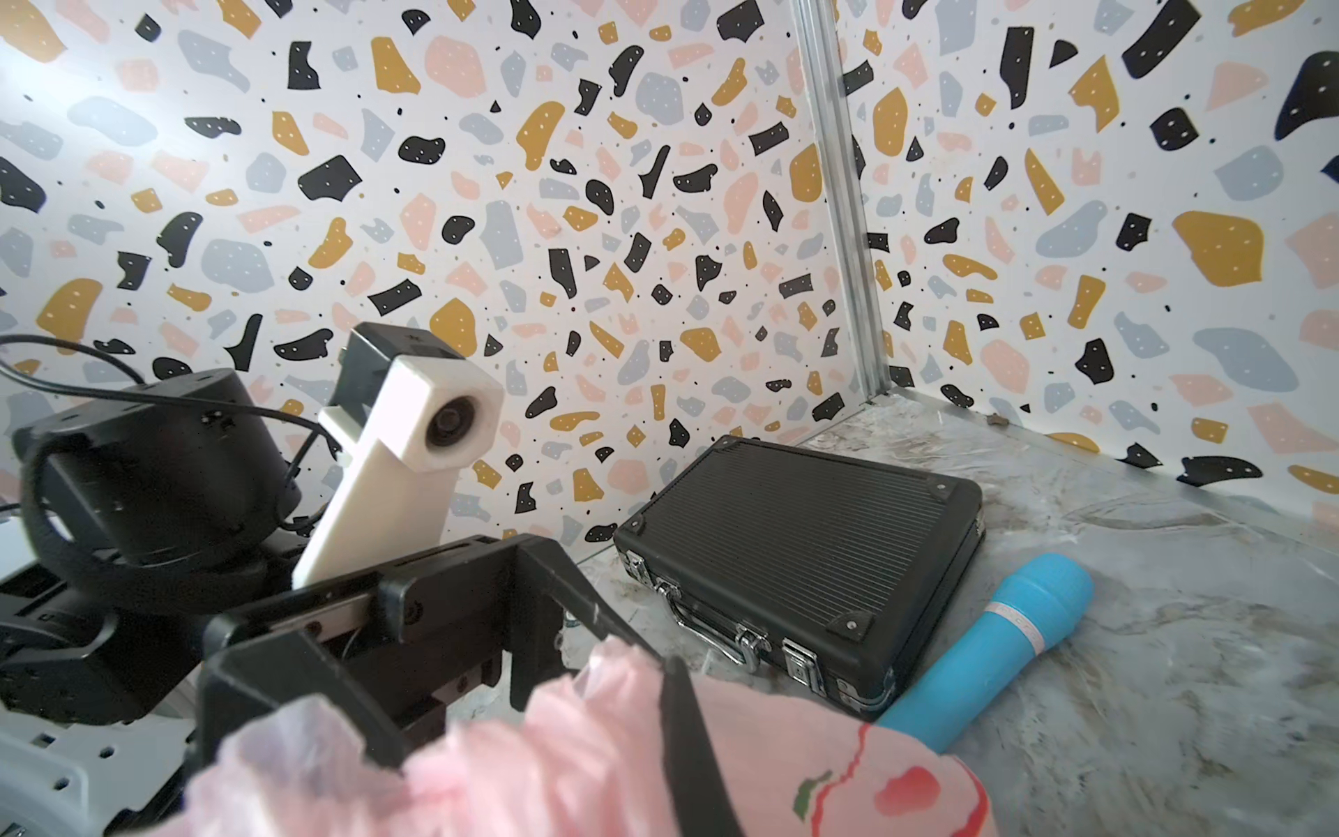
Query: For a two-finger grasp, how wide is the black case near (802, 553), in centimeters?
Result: 28.9
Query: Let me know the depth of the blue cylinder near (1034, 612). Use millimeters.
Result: 312
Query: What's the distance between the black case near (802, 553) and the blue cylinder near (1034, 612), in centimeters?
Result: 15.5
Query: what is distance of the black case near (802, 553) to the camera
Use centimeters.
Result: 39.5
